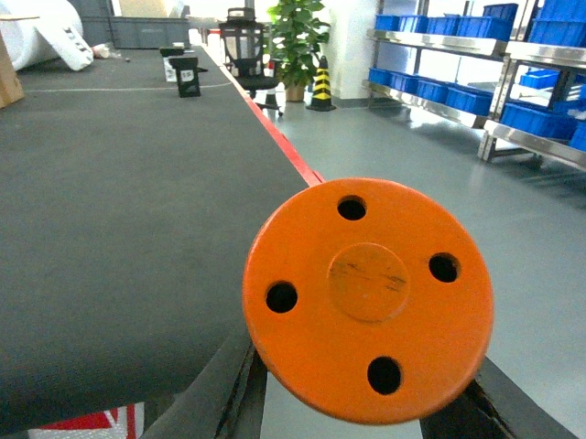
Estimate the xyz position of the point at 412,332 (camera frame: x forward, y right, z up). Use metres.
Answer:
(0.065, 0.020, -0.019)

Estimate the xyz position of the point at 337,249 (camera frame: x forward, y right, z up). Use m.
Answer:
(0.067, 0.007, -0.004)

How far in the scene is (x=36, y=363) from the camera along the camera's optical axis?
34.8cm

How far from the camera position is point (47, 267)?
18.06 inches

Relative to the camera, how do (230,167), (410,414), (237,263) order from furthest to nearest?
(230,167) > (237,263) > (410,414)

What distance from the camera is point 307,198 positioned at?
0.07m

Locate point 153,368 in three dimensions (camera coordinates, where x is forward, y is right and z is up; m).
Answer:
(0.368, -0.147, -0.141)

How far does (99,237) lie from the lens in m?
0.52

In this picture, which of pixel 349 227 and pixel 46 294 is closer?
pixel 349 227

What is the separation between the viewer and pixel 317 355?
0.07m

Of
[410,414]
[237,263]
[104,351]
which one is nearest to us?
[410,414]

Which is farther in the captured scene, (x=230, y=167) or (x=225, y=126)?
(x=225, y=126)

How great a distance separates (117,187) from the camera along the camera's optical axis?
26.40 inches

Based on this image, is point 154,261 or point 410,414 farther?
point 154,261

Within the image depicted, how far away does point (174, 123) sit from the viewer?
1041mm

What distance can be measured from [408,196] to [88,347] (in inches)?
15.59

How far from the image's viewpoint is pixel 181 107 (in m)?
1.19

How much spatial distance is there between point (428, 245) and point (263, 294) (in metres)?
0.03

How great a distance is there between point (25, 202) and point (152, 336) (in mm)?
417

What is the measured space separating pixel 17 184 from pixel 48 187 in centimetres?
6.4

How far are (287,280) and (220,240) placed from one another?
1.557 ft

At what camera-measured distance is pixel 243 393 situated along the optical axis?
0.218 feet

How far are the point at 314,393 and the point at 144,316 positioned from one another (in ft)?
1.25
